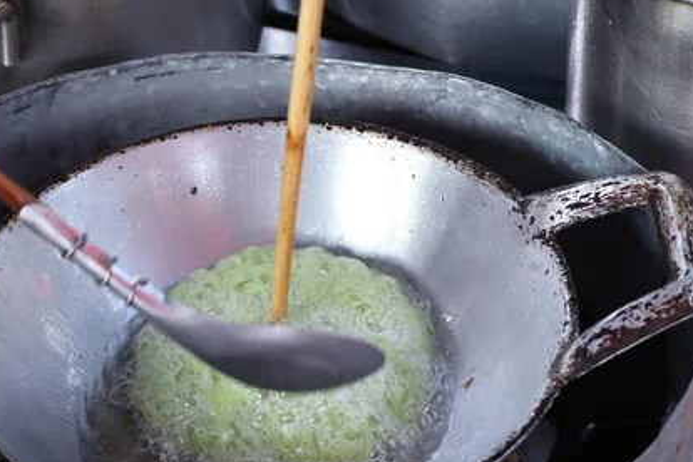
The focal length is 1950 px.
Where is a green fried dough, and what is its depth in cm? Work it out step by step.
Position in the image: (280, 415)
Edges: (133, 399), (434, 345)
Span in pixels = sqrt((434 - 133)**2 + (399 - 345)**2) = 306 px
Real span ~ 17.8 cm
Distance from the camera = focal length * real span / span in pixels = 1950 * 17.8 / 306 = 113.4 cm
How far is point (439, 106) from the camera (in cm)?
124.2
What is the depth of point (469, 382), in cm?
114.2
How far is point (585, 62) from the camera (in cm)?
125.5
